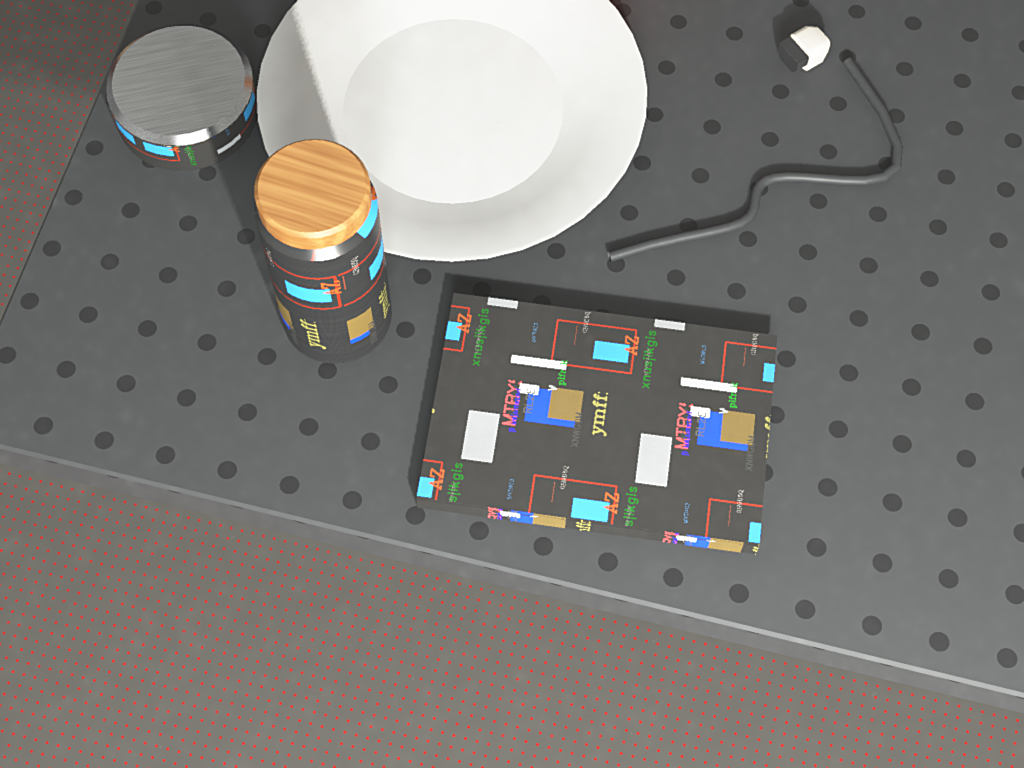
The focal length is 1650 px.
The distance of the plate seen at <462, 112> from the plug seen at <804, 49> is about 209 mm.
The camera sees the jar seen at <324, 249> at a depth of 807 mm.
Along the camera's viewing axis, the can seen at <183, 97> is 953 mm out.
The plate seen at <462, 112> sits 987 mm from the camera.
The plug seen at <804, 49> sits 992 mm from the camera.
